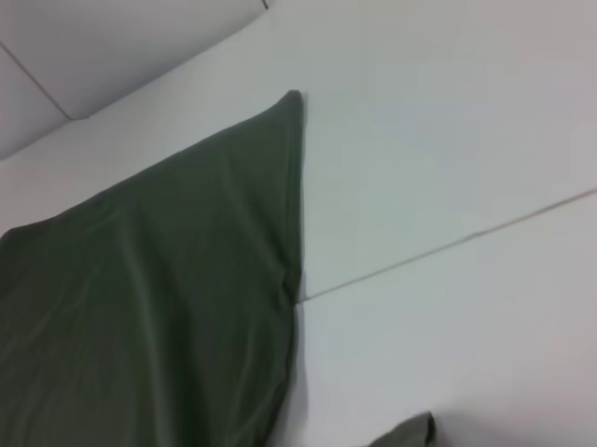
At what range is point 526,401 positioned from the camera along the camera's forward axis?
276mm

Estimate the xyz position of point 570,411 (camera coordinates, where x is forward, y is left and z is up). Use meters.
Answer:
(0.263, -0.123, -0.085)

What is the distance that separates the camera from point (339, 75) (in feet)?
1.989

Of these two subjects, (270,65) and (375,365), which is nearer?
(375,365)

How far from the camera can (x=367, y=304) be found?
1.208 ft

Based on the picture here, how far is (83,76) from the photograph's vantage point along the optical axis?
0.920m

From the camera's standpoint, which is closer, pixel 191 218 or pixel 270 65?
pixel 191 218

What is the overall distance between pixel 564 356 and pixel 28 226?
0.669 m

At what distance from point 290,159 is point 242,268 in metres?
0.131

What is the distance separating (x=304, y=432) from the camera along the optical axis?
0.325 metres

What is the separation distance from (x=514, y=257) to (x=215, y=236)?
0.264 metres

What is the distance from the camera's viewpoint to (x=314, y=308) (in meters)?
0.387

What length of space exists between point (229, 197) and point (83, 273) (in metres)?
0.175

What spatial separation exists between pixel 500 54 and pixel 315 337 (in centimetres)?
29.6

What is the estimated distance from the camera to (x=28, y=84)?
3.063 feet

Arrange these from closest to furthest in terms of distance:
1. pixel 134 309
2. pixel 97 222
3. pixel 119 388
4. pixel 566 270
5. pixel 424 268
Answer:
1. pixel 566 270
2. pixel 424 268
3. pixel 119 388
4. pixel 134 309
5. pixel 97 222

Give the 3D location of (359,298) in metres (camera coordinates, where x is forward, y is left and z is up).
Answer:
(0.374, -0.037, -0.048)

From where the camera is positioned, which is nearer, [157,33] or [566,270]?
[566,270]

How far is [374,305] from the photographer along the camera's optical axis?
1.193 feet

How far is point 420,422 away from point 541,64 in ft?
0.993

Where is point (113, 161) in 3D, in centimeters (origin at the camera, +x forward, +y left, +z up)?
(75.6, 25.3, 8.6)

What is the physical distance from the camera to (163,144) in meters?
0.713

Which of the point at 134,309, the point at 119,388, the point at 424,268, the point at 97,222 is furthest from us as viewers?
the point at 97,222
